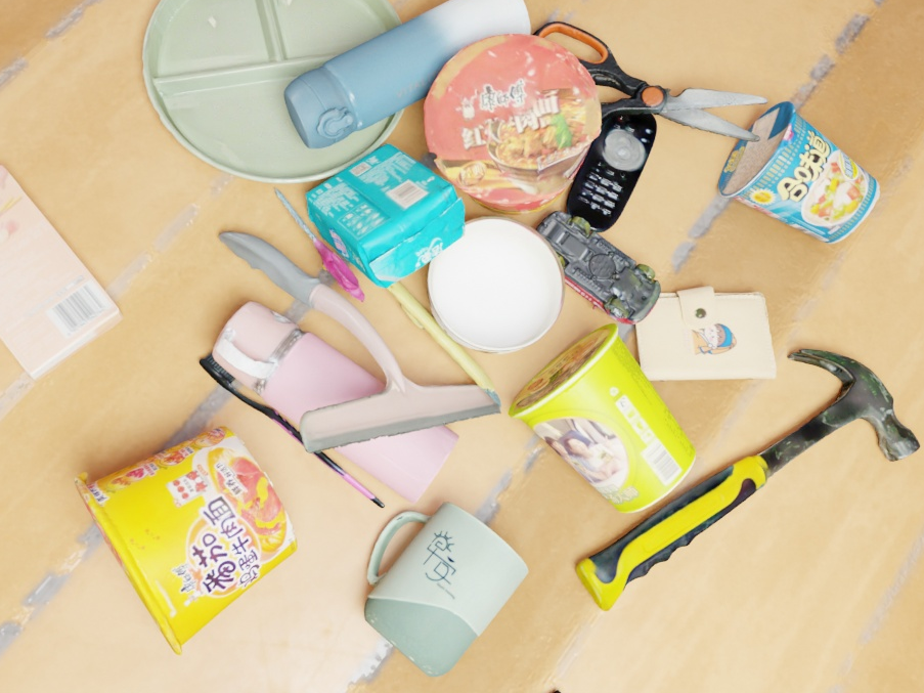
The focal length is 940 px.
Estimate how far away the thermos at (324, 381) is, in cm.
72.7
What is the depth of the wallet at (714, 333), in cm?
81.3
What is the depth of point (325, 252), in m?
0.76
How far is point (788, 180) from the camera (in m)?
0.79
